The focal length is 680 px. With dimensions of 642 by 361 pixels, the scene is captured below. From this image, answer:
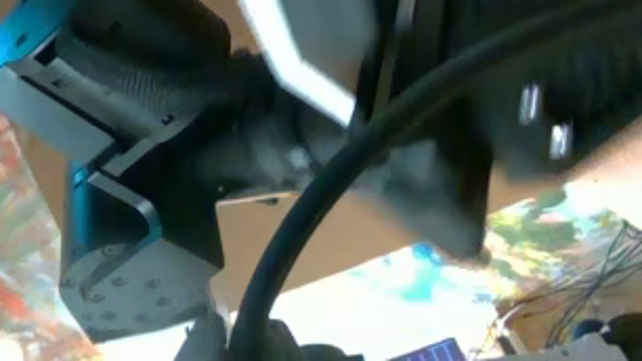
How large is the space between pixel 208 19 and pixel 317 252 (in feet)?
3.02

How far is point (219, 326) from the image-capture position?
89mm

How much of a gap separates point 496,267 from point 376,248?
188.1 cm

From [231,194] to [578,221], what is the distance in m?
2.79

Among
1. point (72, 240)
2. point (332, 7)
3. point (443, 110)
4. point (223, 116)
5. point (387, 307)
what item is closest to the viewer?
point (332, 7)

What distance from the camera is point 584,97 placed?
0.615 ft

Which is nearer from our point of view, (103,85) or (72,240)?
(103,85)

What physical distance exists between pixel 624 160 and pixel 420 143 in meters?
0.70

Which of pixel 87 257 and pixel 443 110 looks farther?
pixel 87 257

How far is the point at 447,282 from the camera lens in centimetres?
292.0

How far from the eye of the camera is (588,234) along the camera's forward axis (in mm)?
2860

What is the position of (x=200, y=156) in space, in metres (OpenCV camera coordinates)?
(-0.046, -0.009, 0.259)

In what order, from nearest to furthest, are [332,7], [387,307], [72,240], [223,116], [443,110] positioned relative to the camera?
1. [332,7]
2. [443,110]
3. [223,116]
4. [72,240]
5. [387,307]

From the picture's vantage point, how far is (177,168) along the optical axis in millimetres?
267

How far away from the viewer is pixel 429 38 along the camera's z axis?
191 millimetres

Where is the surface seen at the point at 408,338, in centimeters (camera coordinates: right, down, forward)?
(35.0, 64.8, 297.6)

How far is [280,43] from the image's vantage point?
0.563 ft

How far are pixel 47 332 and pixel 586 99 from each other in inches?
107.52

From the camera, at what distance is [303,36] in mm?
168

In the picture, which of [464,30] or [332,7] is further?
[464,30]

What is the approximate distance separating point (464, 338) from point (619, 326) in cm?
249.8

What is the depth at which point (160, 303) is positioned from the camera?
10.85 inches

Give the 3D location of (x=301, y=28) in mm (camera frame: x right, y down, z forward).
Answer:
(-5, -37, 165)
